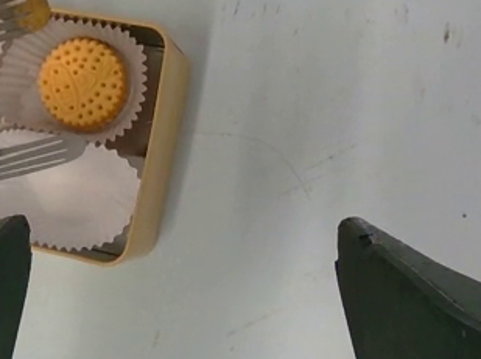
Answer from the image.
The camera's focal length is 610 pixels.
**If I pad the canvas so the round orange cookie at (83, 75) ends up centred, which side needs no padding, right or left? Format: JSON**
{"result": "right"}

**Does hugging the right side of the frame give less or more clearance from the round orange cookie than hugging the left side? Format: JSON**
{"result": "more"}

